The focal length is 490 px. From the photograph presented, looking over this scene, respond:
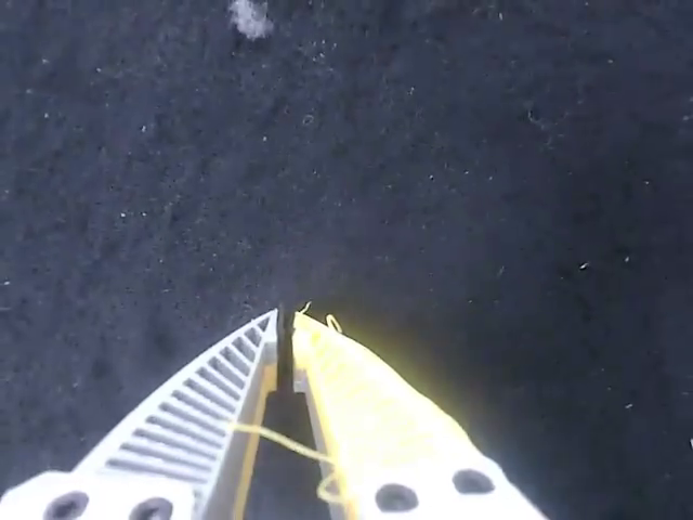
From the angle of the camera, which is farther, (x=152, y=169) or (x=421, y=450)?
(x=152, y=169)

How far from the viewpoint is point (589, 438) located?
5.07 inches

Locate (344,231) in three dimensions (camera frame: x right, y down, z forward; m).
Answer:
(0.004, -0.006, 0.134)

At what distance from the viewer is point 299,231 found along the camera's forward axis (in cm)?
13.4

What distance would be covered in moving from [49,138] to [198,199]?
49 millimetres

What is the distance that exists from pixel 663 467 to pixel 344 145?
0.400ft

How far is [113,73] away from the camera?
14.5 cm

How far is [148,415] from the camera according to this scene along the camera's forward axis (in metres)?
0.091

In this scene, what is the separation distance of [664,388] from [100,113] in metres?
0.174

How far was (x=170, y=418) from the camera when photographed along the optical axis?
9.1 cm

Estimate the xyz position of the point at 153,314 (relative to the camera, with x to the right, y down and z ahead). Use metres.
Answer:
(-0.049, 0.017, 0.138)

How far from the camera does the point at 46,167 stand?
0.468ft

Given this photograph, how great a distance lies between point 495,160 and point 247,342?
0.082 metres

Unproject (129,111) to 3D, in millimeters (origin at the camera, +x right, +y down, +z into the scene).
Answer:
(-59, -42, 144)

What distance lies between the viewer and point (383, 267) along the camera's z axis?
133 millimetres

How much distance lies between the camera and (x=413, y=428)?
0.285ft

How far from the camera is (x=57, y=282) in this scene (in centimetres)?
14.0

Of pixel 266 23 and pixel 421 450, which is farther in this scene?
pixel 266 23

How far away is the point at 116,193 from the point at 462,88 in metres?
0.102

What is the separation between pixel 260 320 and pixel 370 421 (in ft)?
0.146

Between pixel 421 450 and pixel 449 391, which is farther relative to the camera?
pixel 449 391
